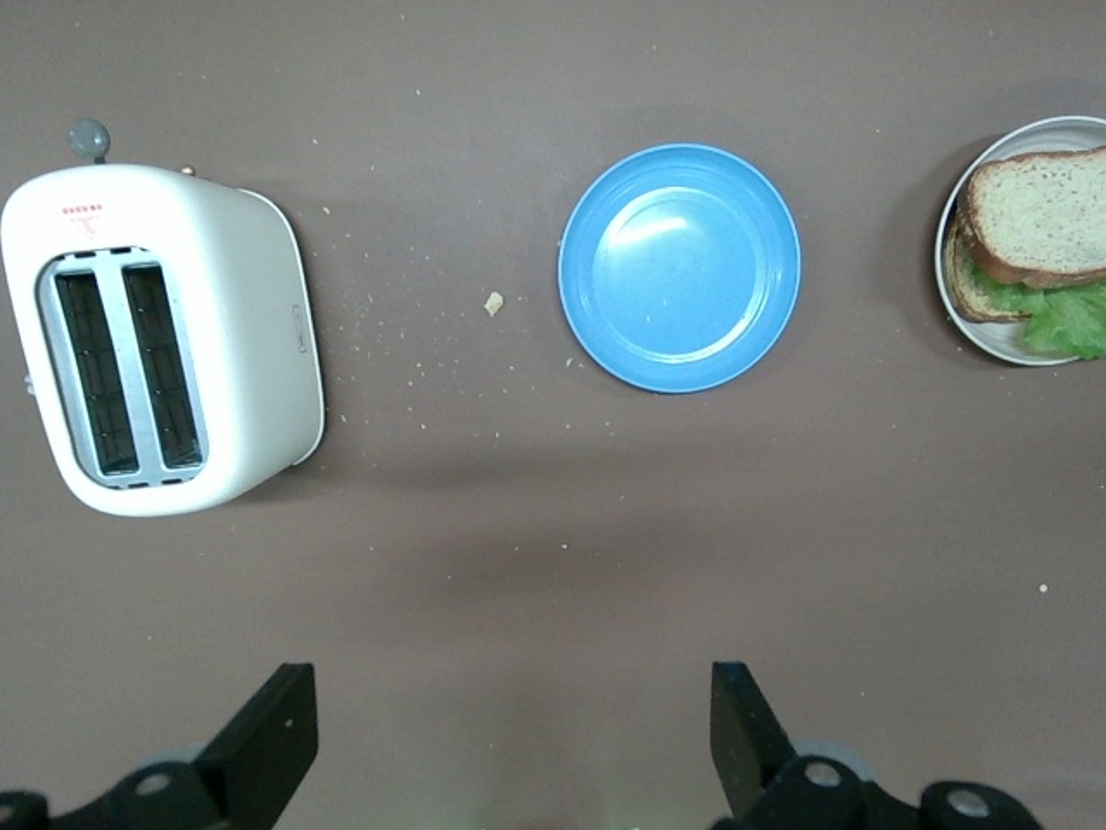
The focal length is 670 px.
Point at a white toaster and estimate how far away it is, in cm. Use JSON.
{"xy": [159, 289], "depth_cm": 42.5}
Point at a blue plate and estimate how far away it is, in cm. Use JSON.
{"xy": [681, 241], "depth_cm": 55.7}
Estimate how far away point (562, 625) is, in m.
0.631
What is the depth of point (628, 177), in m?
0.540
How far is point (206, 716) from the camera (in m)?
0.645
